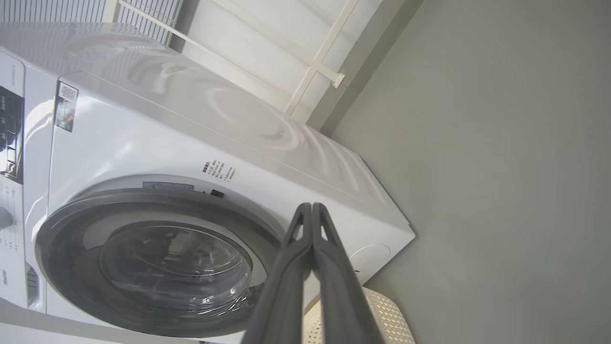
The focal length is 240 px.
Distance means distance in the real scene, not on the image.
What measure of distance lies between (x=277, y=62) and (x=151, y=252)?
0.875 metres

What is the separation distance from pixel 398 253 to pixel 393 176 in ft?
0.724

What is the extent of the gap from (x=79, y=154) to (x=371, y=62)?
3.240ft

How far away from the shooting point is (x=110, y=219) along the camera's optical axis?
1.150 ft

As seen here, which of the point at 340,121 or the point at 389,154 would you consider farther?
the point at 340,121

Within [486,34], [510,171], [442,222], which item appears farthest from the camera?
[486,34]

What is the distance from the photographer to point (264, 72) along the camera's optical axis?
40.84 inches

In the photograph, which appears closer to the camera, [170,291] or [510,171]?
[510,171]

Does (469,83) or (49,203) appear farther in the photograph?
(469,83)

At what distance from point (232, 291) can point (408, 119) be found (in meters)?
0.671

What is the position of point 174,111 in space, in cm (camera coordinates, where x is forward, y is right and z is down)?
(35.7, -19.4, -9.2)

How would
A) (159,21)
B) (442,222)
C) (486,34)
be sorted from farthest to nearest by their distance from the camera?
(159,21), (486,34), (442,222)

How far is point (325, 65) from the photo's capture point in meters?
1.123

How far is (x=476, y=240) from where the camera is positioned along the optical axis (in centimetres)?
41.4

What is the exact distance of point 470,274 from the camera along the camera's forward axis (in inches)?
15.74

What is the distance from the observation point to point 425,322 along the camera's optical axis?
43.6 centimetres

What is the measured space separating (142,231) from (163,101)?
0.753 ft

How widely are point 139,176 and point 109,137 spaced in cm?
6.6

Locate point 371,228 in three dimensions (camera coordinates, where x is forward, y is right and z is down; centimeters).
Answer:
(47.3, 14.2, 11.6)

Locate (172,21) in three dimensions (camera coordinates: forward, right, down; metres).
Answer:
(0.901, -0.508, -0.592)

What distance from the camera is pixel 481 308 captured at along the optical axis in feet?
1.196

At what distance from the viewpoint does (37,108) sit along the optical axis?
11.33 inches

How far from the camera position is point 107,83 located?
318mm
